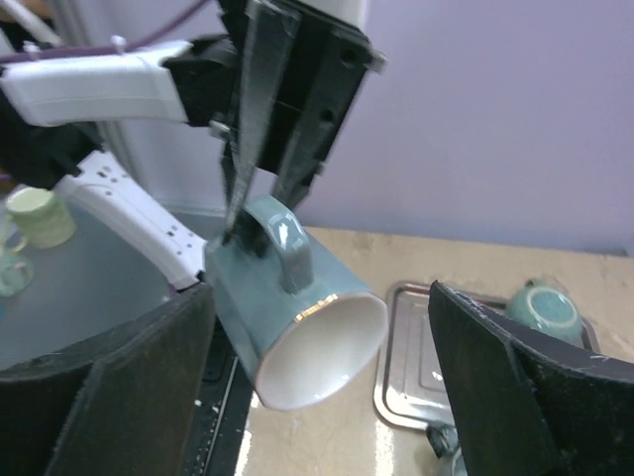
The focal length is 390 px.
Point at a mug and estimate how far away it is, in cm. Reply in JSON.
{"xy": [304, 324], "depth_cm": 18.2}
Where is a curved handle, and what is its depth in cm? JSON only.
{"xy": [284, 232], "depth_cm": 17.0}
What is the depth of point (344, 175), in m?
0.767
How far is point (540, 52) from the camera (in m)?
0.576
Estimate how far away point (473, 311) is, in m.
0.109
